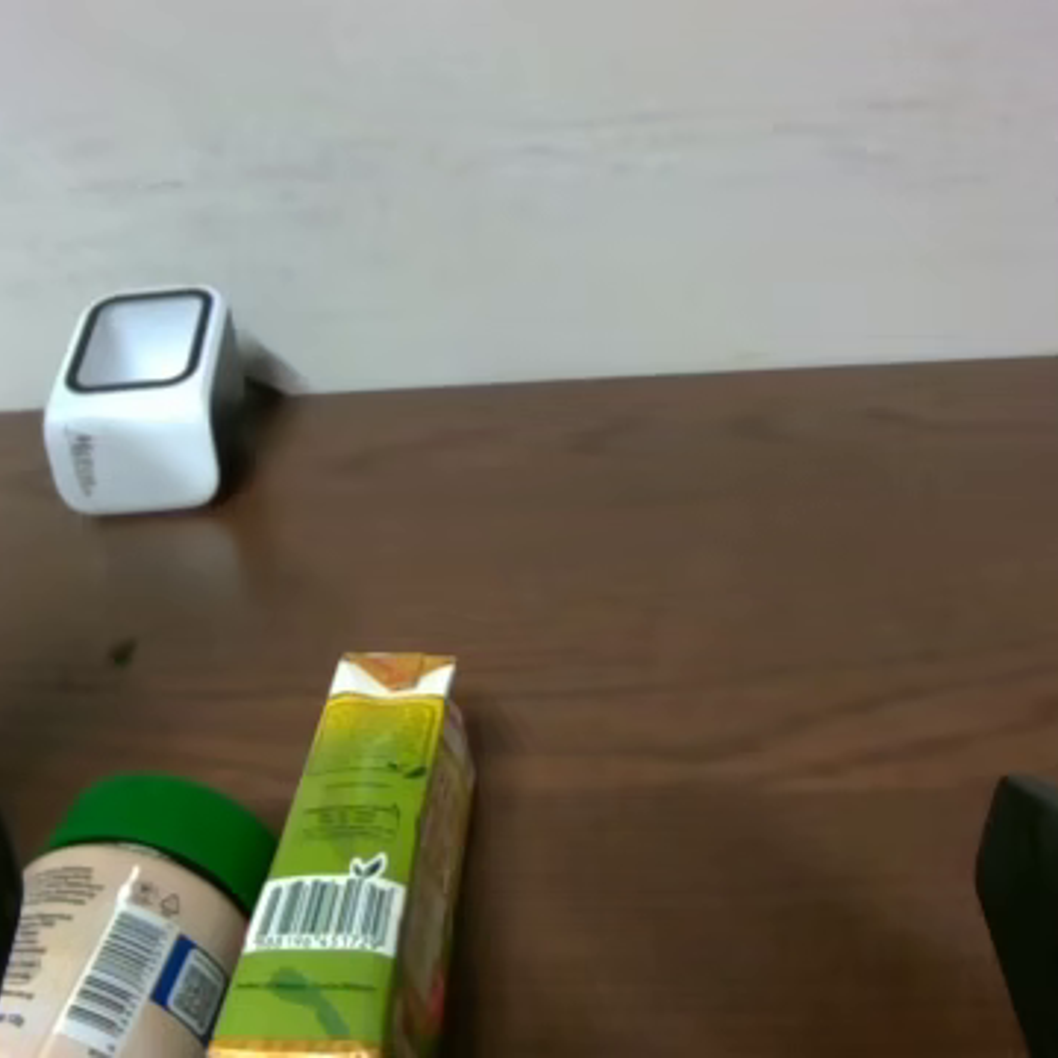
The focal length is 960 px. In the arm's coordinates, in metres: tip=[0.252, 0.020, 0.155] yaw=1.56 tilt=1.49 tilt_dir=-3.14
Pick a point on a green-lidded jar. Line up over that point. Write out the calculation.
Green-lidded jar: at (142, 883)
Spot straight below the gripper: below the image
Error right in the image ~ -0.091 m
Error up in the image ~ 0.085 m
Image right, in the arm's axes = (cos(yaw), sin(yaw)) = (cos(1.56), sin(1.56)) = (0.011, 1.000)
Image up, in the arm's axes = (-sin(yaw), cos(yaw)) = (-1.000, 0.011)
Move = error right * image right + error up * image up = -0.091 * (0.011, 1.000) + 0.085 * (-1.000, 0.011) = (-0.086, -0.090) m
Goal = tip + move = (0.252, 0.020) + (-0.086, -0.090) = (0.166, -0.070) m
Distance to move = sqrt((-0.086)**2 + (-0.090)**2) = 0.124 m
Already lined up (within 0.02 m)? 0.124 >= 0.02, so no
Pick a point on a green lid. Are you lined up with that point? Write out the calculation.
Green lid: at (160, 812)
Spot straight below the gripper: below the image
Error right in the image ~ -0.091 m
Error up in the image ~ 0.105 m
Image right, in the arm's axes = (cos(yaw), sin(yaw)) = (cos(1.56), sin(1.56)) = (0.011, 1.000)
Image up, in the arm's axes = (-sin(yaw), cos(yaw)) = (-1.000, 0.011)
Move = error right * image right + error up * image up = -0.091 * (0.011, 1.000) + 0.105 * (-1.000, 0.011) = (-0.106, -0.090) m
Goal = tip + move = (0.252, 0.020) + (-0.106, -0.090) = (0.146, -0.070) m
Distance to move = sqrt((-0.106)**2 + (-0.090)**2) = 0.139 m
Lined up (within 0.02 m)? 0.139 >= 0.02, so no
